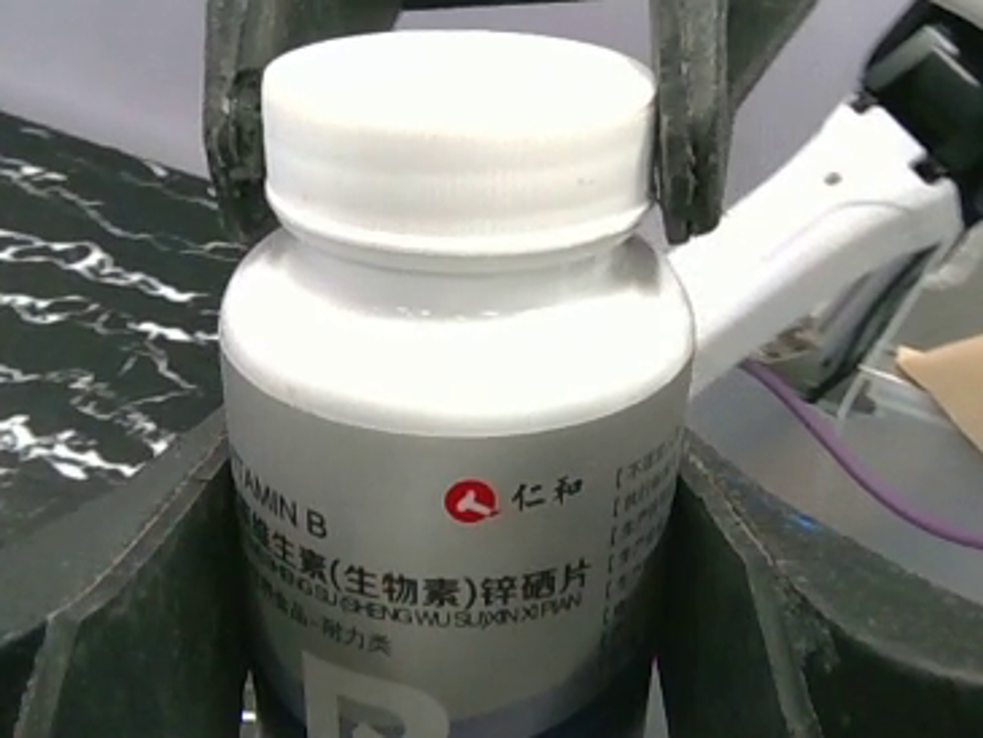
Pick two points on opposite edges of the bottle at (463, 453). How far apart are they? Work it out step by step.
Physical size: about 4.5 cm
Edge pixels: (232, 453), (680, 453)
Size in pixels = 680 - 232 = 448 px
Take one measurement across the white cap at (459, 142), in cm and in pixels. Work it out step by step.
Physical size: about 3.4 cm
Edge pixels: (265, 142), (650, 142)
Size in pixels = 650 - 265 = 385 px
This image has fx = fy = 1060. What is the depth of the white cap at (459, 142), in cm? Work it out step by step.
Distance = focal length * physical size / size in pixels = 1060 * 3.4 / 385 = 9.4 cm
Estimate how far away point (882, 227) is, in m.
0.46
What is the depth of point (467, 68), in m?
0.10
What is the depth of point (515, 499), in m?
0.10
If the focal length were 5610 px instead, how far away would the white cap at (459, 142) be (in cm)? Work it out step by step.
Distance = focal length * physical size / size in pixels = 5610 * 3.4 / 385 = 49.5 cm
